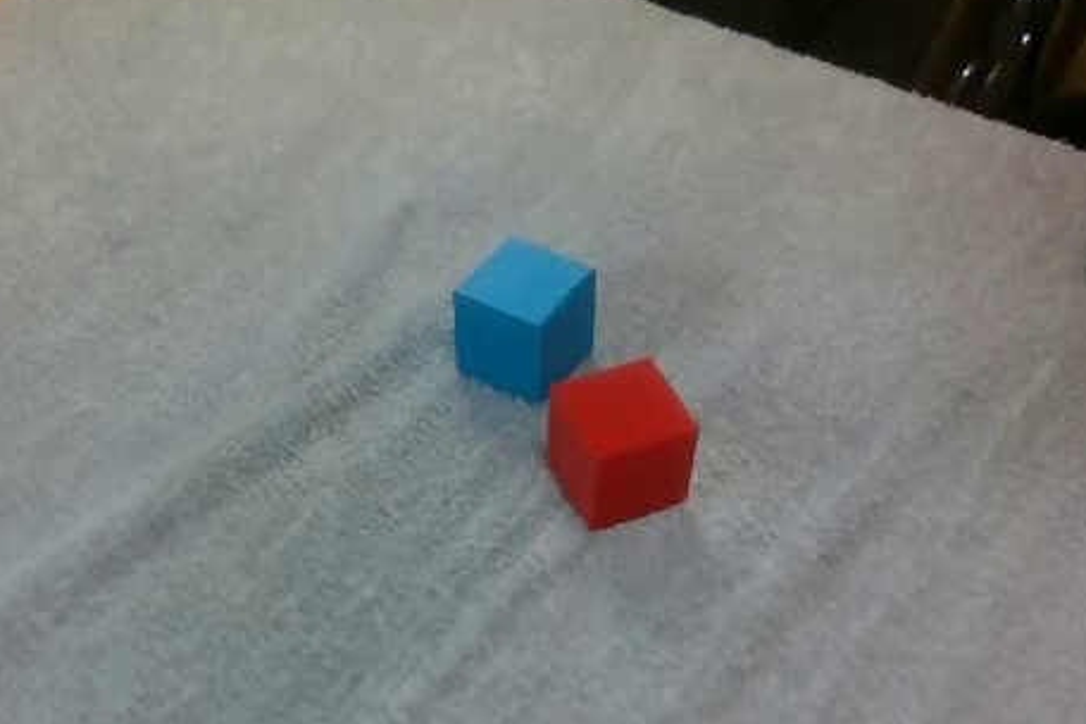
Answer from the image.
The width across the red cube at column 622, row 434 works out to 55 millimeters.
